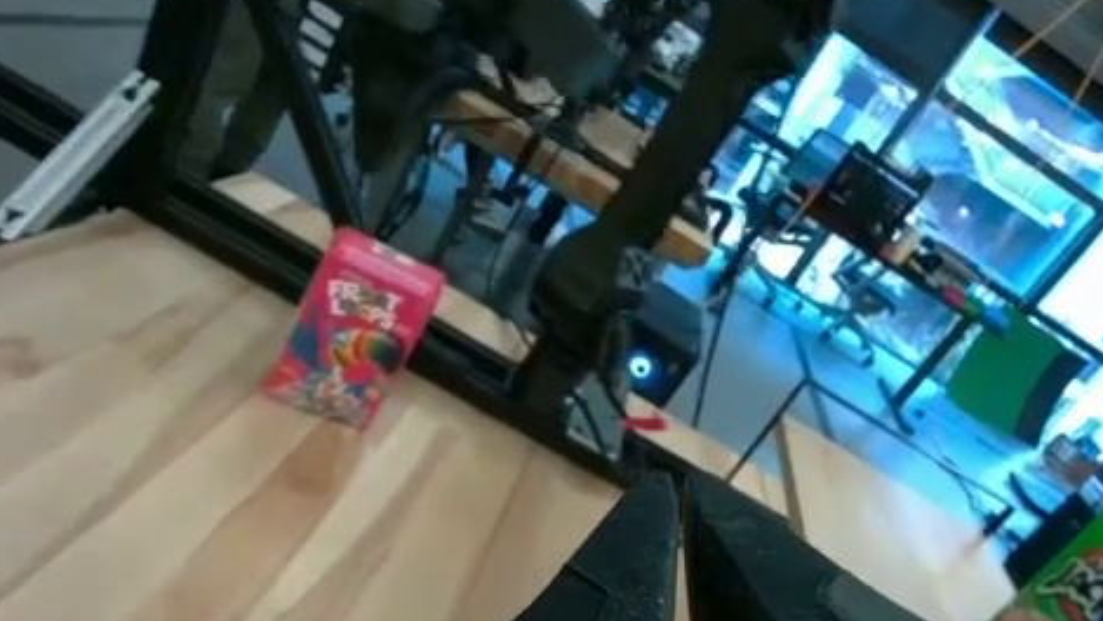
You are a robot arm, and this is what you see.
1. For a 1.6in opening, is the red cereal box near <372, 295> narrow enough? Return a boolean.
false
2. Checking: how far is the red cereal box near <372, 295> from my camera right now?
about 19.1in
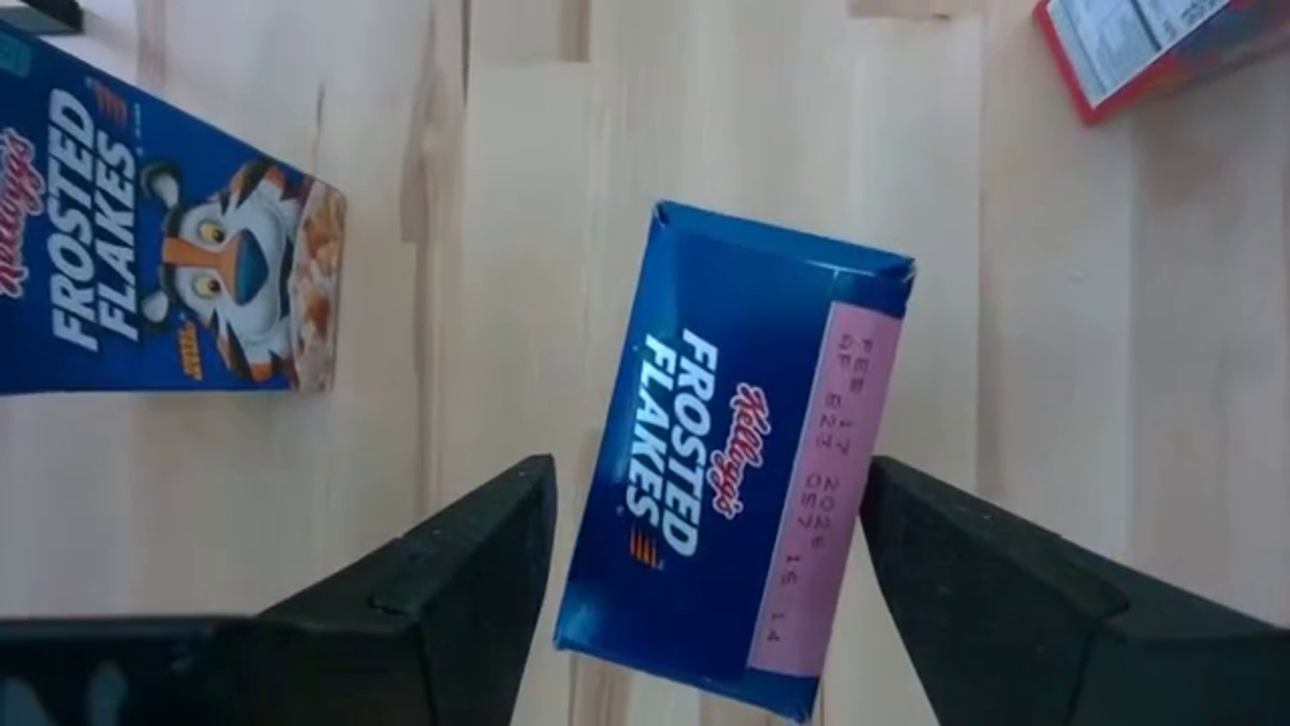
3. For a 4in opening, is the blue cereal box near <768, 313> narrow enough? Return a boolean.
true
4. Checking: how far is the blue cereal box near <768, 313> from my camera right now?
about 3.7in
